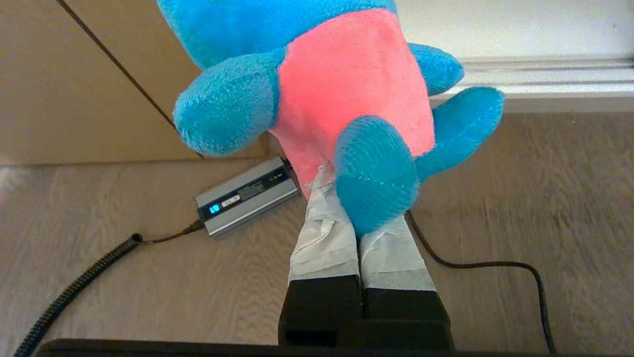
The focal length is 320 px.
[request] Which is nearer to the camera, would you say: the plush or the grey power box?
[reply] the plush
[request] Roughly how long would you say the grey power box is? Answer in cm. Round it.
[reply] ~21 cm
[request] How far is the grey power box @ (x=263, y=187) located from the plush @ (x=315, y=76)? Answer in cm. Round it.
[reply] ~59 cm
